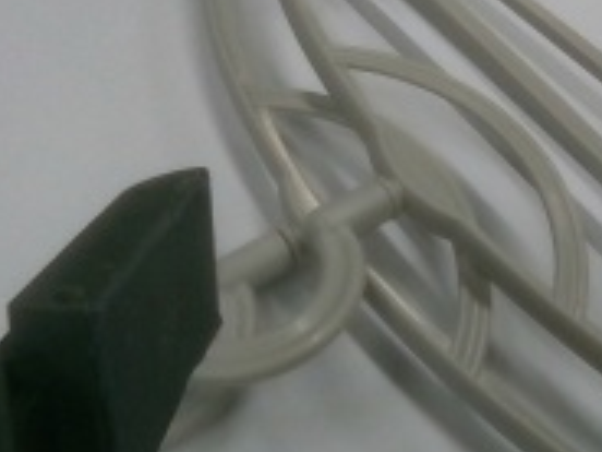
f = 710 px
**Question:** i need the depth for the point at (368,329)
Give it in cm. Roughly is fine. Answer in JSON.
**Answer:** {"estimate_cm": 21}

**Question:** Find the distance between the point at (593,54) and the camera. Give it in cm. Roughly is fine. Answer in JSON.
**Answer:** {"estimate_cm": 29}

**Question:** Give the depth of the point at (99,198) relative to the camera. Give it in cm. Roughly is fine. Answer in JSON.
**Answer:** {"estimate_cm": 23}

